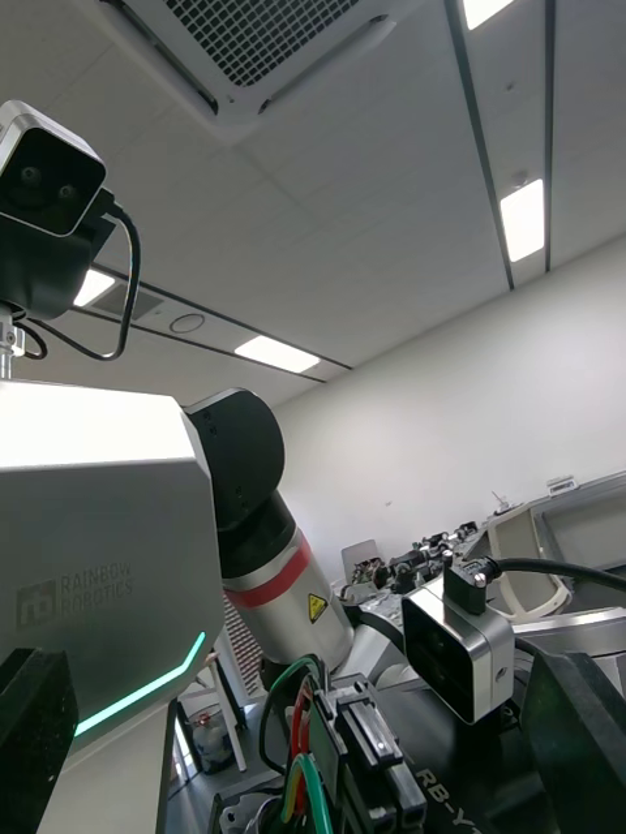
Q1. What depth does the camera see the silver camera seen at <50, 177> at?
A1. The image puts the silver camera seen at <50, 177> at a depth of 8.8 inches.

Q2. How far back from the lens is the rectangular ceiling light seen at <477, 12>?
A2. The camera is separated from the rectangular ceiling light seen at <477, 12> by 74.1 inches.

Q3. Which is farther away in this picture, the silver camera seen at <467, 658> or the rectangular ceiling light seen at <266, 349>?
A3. Of the silver camera seen at <467, 658> and the rectangular ceiling light seen at <266, 349>, the one with the larger depth is the rectangular ceiling light.

